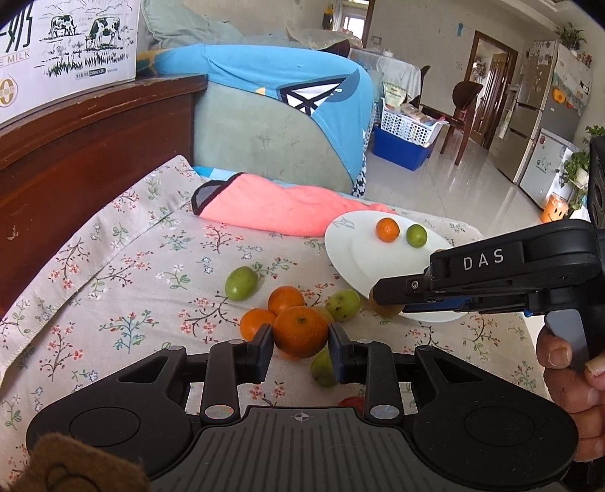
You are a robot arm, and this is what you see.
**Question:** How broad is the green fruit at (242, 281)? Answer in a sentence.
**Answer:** The span of the green fruit at (242, 281) from edge to edge is 3.4 cm.

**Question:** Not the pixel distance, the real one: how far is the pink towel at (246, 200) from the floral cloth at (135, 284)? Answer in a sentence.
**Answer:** From the pink towel at (246, 200) to the floral cloth at (135, 284) it is 17.8 cm.

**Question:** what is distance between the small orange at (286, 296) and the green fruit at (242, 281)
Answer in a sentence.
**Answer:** The estimated distance from the green fruit at (242, 281) to the small orange at (286, 296) is 4.5 cm.

